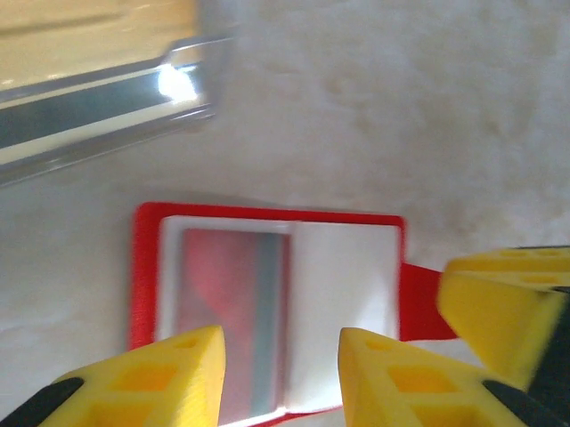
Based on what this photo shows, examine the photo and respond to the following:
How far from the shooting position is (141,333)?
0.145 meters

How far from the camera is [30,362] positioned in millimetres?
129

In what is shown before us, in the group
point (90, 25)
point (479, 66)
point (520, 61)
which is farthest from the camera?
point (520, 61)

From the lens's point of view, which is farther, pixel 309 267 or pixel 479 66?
pixel 479 66

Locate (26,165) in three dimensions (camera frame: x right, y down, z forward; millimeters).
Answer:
(-92, -19, 126)

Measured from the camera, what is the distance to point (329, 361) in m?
0.182

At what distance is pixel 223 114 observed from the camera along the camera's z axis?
0.167 metres

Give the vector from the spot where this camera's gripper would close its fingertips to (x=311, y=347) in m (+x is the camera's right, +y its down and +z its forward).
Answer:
(0.015, 0.032, 0.083)

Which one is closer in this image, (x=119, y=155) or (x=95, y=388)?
(x=95, y=388)

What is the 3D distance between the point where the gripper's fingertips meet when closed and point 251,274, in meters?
0.071

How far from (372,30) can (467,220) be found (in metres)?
0.146

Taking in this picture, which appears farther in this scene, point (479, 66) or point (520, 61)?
point (520, 61)

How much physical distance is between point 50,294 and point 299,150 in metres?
0.129

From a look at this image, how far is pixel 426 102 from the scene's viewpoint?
234 mm

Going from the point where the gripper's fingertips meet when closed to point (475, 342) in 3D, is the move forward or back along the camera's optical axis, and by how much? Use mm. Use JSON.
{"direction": "forward", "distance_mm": 19}

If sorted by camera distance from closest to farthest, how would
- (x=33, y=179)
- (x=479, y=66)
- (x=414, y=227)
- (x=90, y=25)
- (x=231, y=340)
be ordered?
(x=90, y=25) < (x=33, y=179) < (x=231, y=340) < (x=414, y=227) < (x=479, y=66)

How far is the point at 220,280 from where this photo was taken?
157 millimetres

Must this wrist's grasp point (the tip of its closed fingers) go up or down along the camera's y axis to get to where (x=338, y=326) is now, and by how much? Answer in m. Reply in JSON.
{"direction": "down", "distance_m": 0.025}

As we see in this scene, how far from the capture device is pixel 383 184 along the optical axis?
21.4 centimetres

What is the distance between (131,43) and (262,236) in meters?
0.094

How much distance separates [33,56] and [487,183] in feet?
0.928

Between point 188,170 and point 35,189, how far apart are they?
5.9 cm

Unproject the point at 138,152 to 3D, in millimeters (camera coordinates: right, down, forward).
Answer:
(-60, -27, 149)

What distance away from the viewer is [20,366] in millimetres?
128

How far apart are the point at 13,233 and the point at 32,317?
0.105 feet

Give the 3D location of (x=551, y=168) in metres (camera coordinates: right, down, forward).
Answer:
(0.243, -0.043, 0.309)

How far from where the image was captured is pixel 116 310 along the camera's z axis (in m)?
0.143
